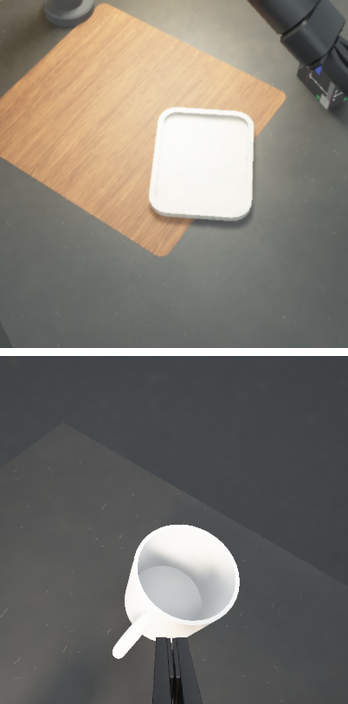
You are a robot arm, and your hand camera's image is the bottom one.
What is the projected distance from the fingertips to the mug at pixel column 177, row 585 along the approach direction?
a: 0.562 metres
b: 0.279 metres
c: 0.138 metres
c: 0.138 metres
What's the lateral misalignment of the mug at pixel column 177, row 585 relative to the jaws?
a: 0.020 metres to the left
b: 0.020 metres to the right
b: 0.020 metres to the right
